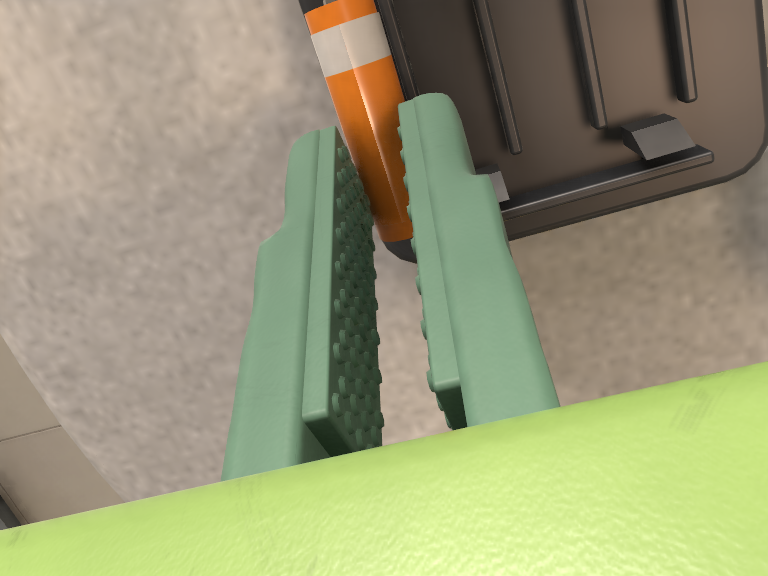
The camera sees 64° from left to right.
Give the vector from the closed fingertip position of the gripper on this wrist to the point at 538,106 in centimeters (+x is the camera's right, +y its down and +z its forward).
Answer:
(3.8, -0.5, 0.5)

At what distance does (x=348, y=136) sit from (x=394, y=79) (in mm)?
15

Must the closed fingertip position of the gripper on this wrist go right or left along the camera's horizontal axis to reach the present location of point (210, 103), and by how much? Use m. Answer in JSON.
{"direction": "left", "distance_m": 0.047}

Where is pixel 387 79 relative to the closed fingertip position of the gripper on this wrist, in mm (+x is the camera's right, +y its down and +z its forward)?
(2, -3, -19)

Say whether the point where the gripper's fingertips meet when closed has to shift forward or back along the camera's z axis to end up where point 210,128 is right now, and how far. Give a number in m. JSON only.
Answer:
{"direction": "forward", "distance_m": 0.029}

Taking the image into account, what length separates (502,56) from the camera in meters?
0.142

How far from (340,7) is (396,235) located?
0.047 meters

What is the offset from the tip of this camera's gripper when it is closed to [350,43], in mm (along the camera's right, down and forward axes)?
(-6, -8, -24)

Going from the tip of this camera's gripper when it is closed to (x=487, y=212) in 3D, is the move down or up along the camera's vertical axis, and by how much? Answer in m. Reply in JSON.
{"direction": "down", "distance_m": 0.028}

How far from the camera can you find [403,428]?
8.13 inches

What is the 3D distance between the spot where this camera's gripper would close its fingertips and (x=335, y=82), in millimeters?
21

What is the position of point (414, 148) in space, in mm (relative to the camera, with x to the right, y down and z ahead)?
(5, -24, 107)

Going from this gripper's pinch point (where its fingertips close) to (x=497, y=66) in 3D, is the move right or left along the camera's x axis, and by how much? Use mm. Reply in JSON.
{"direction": "right", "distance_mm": 26}

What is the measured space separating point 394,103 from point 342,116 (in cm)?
1.1

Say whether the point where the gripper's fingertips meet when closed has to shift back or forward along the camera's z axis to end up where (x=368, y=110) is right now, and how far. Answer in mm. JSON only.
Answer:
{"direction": "back", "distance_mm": 19}

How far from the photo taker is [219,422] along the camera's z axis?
0.211m

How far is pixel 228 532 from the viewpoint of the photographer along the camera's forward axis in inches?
1.99

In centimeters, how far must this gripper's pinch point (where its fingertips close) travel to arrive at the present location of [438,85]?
1.8

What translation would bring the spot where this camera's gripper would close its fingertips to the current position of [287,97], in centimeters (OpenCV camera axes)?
(-2.5, -1.3, 2.4)

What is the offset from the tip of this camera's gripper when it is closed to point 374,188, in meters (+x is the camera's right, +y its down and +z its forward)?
(-0.001, 0.018, -0.012)
